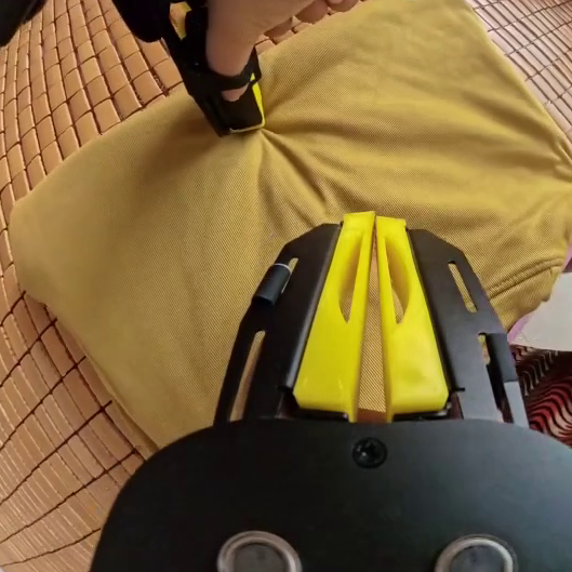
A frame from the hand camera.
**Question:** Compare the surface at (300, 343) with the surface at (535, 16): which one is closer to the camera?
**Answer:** the surface at (300, 343)

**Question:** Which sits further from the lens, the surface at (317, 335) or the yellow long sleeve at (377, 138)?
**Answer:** the yellow long sleeve at (377, 138)

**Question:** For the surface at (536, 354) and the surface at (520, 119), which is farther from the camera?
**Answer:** the surface at (536, 354)

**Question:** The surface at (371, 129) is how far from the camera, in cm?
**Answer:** 18.1 cm

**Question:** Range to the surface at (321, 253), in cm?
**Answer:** 9.9 cm

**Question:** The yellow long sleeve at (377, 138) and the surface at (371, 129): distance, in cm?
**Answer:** 0.9 cm

